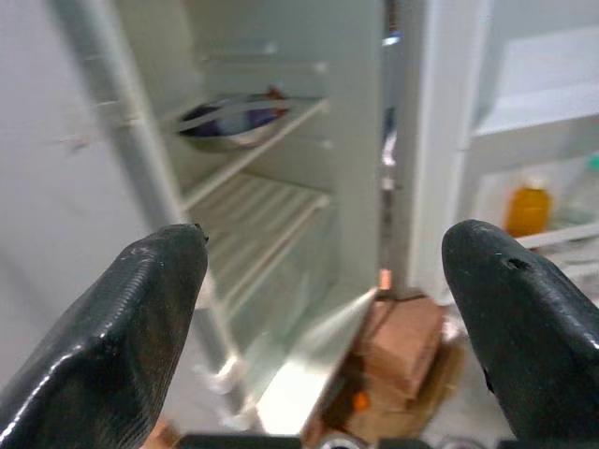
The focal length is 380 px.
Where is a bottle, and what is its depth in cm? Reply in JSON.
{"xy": [529, 210], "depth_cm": 67.4}
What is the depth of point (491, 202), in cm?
70.0
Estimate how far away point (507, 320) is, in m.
0.07
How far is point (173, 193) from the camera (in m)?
0.26
